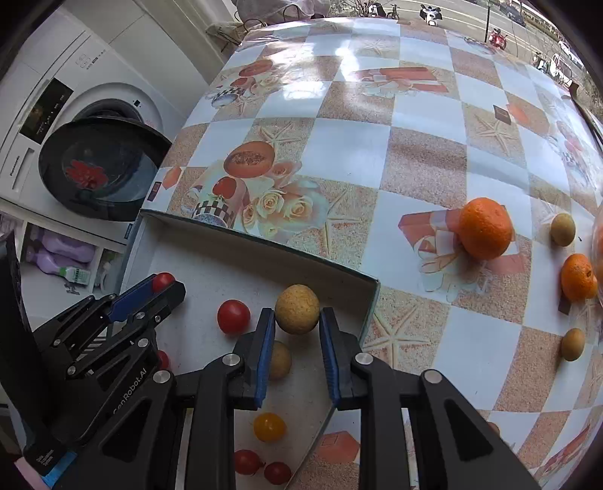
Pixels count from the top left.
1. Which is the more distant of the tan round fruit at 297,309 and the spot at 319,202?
The spot at 319,202
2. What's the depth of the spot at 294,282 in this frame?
About 15.2 centimeters
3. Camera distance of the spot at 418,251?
About 13.4 centimeters
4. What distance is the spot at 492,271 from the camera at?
About 11.3 centimeters
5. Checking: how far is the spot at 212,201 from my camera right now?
About 19.4 centimeters
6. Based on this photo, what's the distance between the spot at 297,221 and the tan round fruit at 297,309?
About 7.1 centimeters
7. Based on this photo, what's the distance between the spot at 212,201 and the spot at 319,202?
About 9.8 centimeters
